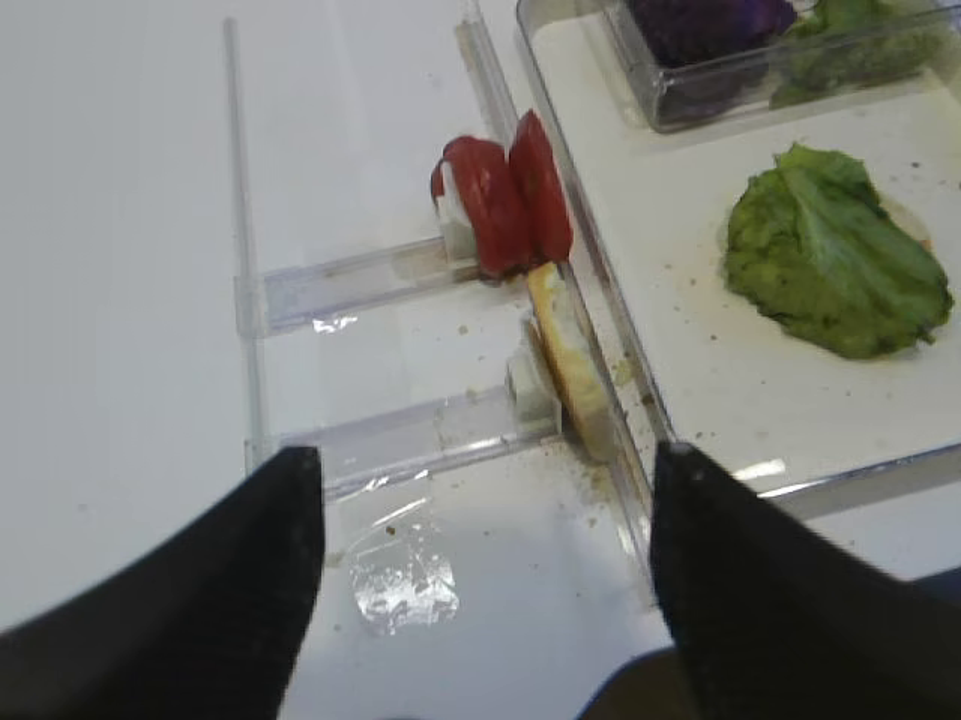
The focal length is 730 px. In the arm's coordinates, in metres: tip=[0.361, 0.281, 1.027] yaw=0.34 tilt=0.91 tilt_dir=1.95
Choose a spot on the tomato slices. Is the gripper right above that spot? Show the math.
Tomato slices: at (505, 203)
Going straight down, the gripper lands at: (514, 660)
Offset right in the picture ≈ 0.004 m
Offset up in the picture ≈ 0.203 m
Picture right, in the arm's axes = (cos(yaw), sin(yaw)) = (cos(0.34), sin(0.34)) = (0.943, 0.333)
Picture up, in the arm's axes = (-sin(yaw), cos(yaw)) = (-0.333, 0.943)
Move = offset right × picture right + offset up × picture up = 0.004 × (0.943, 0.333) + 0.203 × (-0.333, 0.943) = (-0.064, 0.193) m
Target = tip + move = (0.361, 0.281) + (-0.064, 0.193) = (0.297, 0.474) m
Distance to move = √((-0.064)² + 0.193²) = 0.203 m
Lined up (within 0.02 m)? 0.203 ≥ 0.02, so no
